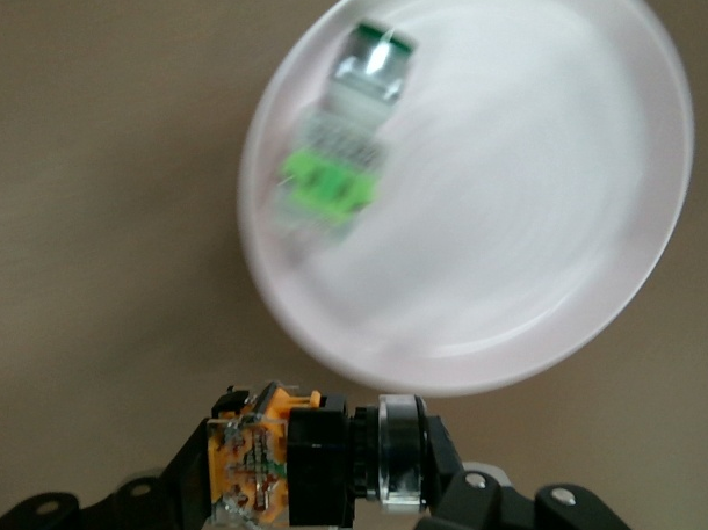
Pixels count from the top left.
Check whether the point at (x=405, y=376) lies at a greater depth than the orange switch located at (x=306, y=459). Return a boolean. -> True
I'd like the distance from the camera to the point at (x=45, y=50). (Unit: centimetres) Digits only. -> 17.1
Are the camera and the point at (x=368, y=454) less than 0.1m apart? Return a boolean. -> False
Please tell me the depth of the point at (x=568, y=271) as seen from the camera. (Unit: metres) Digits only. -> 0.220
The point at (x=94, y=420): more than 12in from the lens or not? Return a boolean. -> False
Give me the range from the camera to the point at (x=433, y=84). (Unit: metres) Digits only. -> 0.183
